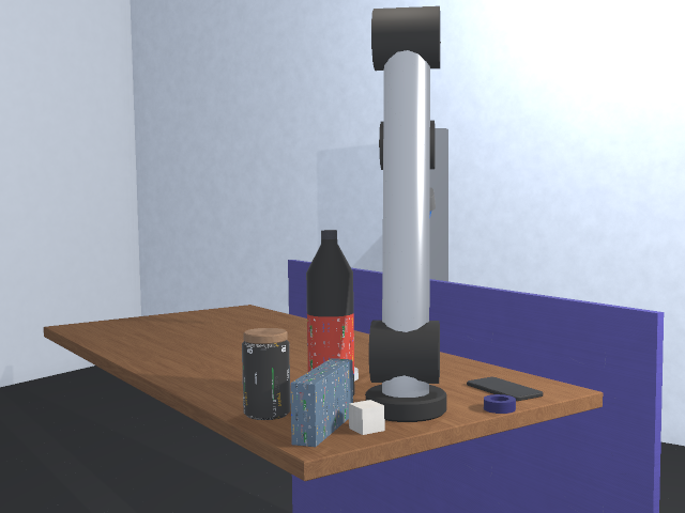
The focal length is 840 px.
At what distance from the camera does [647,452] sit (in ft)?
5.516

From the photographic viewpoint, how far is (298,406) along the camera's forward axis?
1.278 meters

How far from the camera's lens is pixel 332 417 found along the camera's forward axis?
1.343m

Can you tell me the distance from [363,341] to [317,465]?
88.0 centimetres

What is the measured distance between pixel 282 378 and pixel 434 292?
85.5 cm

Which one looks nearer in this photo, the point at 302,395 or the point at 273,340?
the point at 302,395

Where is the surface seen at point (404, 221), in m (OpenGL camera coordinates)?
(0.105, 0.059, -1.430)

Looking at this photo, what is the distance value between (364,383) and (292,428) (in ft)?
1.324

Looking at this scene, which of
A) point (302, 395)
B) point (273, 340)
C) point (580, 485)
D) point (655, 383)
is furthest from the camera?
point (580, 485)

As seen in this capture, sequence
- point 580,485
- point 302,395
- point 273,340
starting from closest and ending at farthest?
point 302,395 → point 273,340 → point 580,485

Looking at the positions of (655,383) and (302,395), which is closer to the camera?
(302,395)

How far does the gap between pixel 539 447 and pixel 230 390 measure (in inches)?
29.65

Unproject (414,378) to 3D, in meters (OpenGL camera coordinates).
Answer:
(0.122, -0.208, -1.420)

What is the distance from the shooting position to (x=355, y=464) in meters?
1.263

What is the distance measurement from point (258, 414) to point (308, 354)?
0.190m

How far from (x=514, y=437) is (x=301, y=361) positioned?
54.8 cm

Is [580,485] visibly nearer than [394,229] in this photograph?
No

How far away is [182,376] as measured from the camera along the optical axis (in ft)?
5.719

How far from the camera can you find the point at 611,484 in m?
1.759

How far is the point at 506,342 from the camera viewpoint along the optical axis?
1987 millimetres

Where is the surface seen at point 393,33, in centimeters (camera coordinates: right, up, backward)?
(8.7, 38.4, -144.2)

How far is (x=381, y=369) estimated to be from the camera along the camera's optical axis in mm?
1414

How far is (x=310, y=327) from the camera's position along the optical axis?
1551mm
